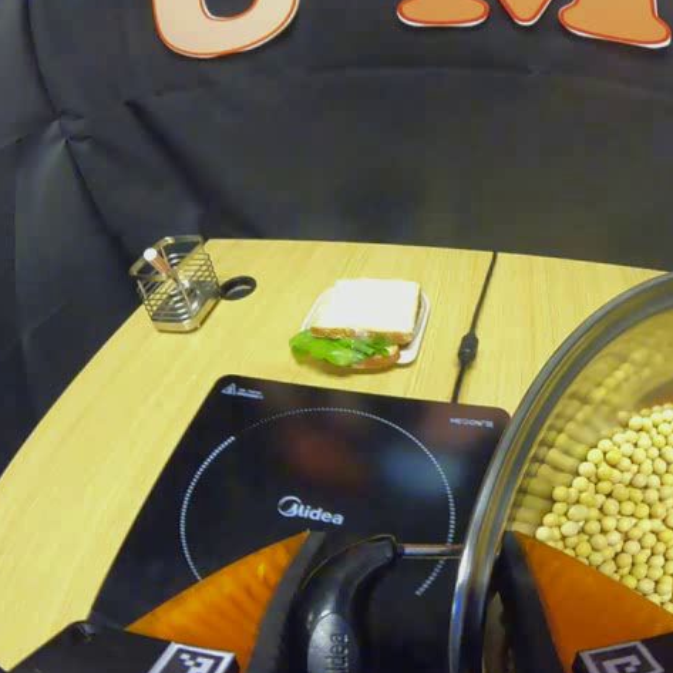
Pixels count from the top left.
the sandwich near (362, 322) span across = 10.4 centimeters.
the sandwich near (362, 322) camera range = 44.7 centimeters.
spatial distance the black induction cooktop near (272, 493) to the sandwich near (362, 322) = 21.7 centimeters.
